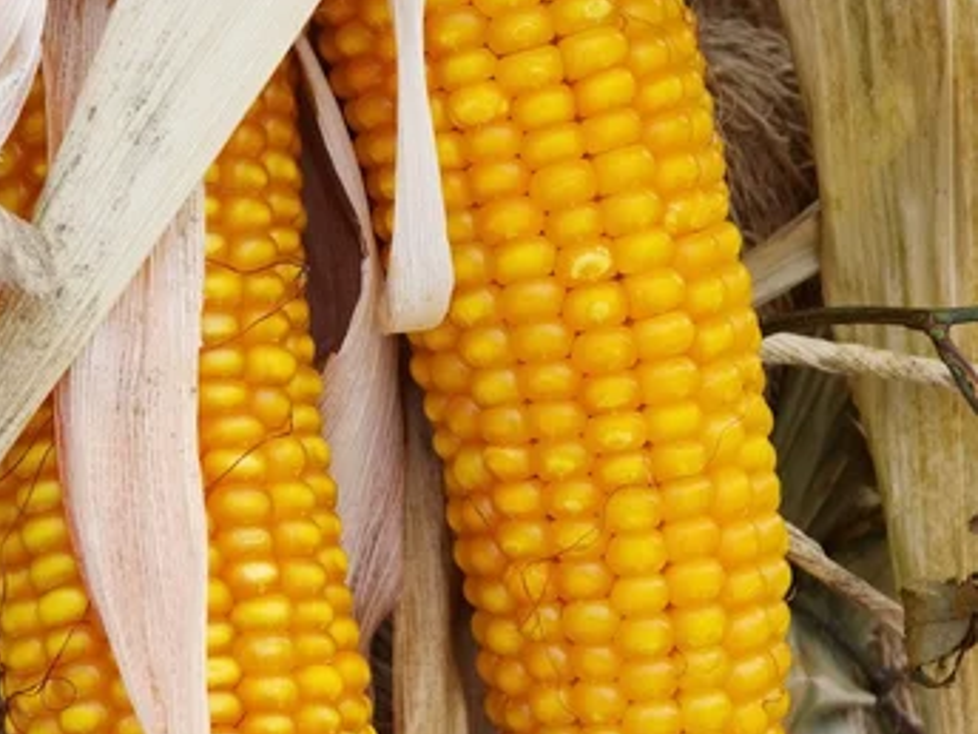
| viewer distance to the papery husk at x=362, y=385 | 15.6 inches |
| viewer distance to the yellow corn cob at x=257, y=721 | 14.2 inches |
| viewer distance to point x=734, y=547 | 15.0 inches |
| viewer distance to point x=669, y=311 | 14.7 inches |
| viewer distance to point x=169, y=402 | 14.1 inches |
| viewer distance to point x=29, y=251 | 13.8 inches |
